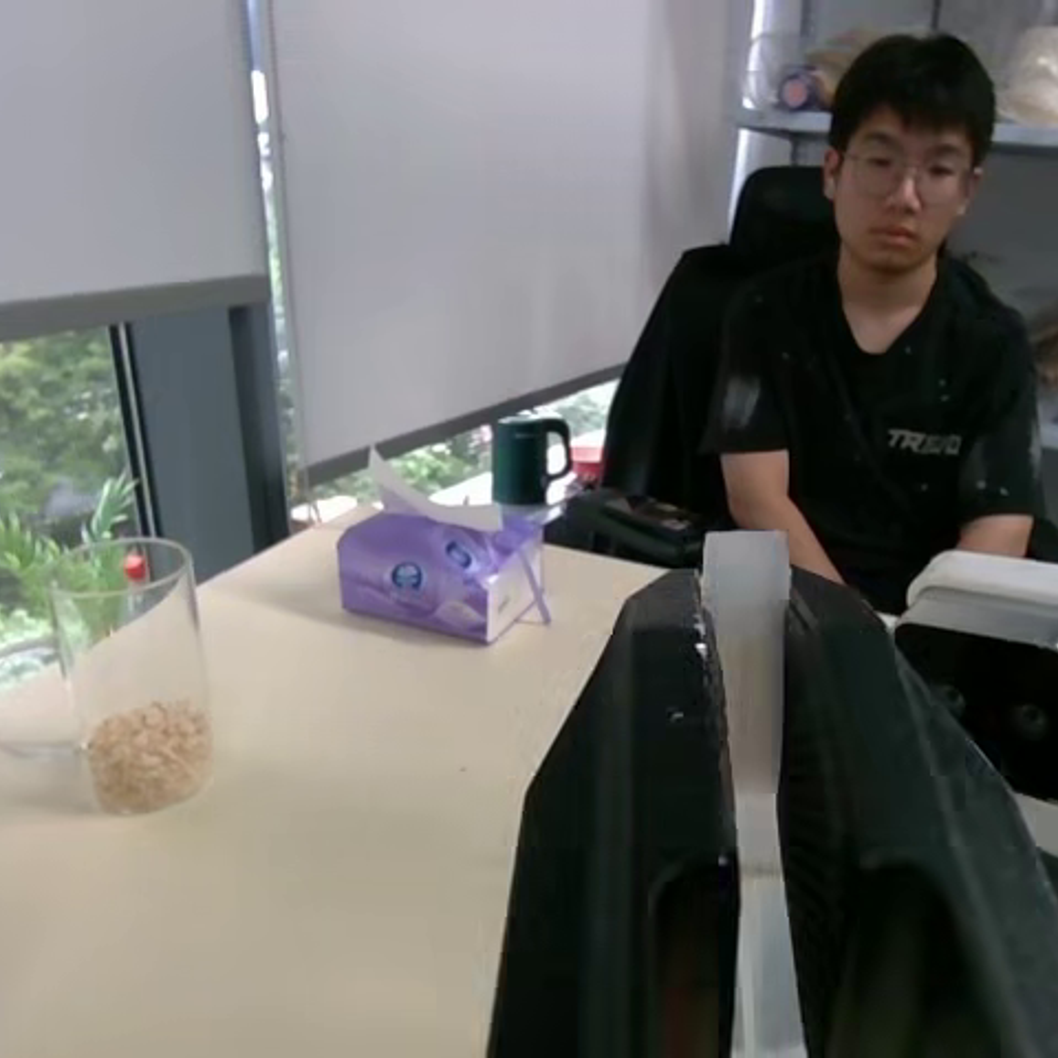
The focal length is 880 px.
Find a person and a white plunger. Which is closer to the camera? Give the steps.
Person: pixel (893, 419), depth ~ 106.7 cm
White plunger: pixel (743, 660), depth ~ 9.2 cm
Compare the depths: 9.2 < 106.7
Answer: white plunger
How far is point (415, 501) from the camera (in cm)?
61.3
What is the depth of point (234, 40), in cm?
82.4
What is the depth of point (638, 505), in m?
1.17
